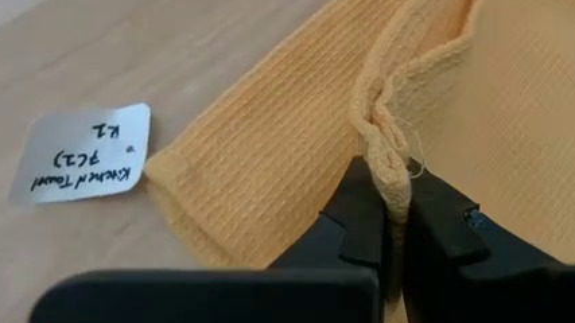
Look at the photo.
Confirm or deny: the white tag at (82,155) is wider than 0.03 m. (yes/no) yes
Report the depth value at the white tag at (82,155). roughly 161 mm
